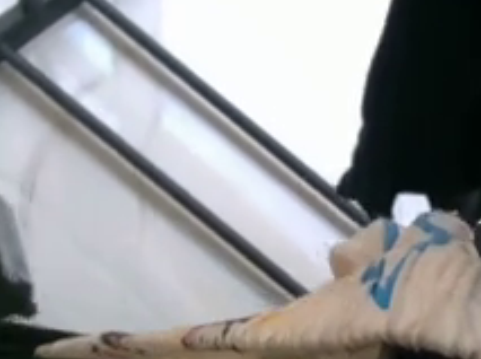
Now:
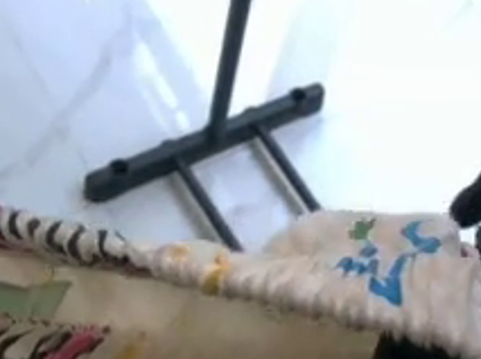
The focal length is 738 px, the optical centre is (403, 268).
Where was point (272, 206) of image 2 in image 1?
[121, 72]
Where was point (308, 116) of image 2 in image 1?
out of view
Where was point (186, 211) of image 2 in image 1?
[29, 100]
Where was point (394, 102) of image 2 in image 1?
out of view
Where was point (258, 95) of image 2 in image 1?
out of view
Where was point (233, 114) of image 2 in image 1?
out of view
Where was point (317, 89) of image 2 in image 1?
out of view
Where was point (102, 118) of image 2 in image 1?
out of view
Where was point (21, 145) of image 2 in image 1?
out of view
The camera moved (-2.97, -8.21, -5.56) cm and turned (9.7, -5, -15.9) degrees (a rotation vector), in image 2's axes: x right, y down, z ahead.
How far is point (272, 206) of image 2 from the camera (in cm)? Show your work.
Same point in image 1: (121, 72)
Lens distortion: small
Without the rotation = (121, 72) rotated by (-9.7, 5, 15.9) degrees = (244, 147)
Disparity in y = 147 - 206 = -59 px
Pixels from centre = 147 - 268 = -121 px
Depth = (focal length · move down - pixels from centre · move ahead) / disparity = (738 · (-8.21) - (-121) · (-5.56)) / (-59) = (-6058.98 - 672.76) / (-59) = -6731.74 / (-59) = 114.1 cm
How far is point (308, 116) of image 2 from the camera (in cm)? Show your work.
Same point in image 1: out of view, so can't triangulate
Depth by eye ≈ 120.6 cm
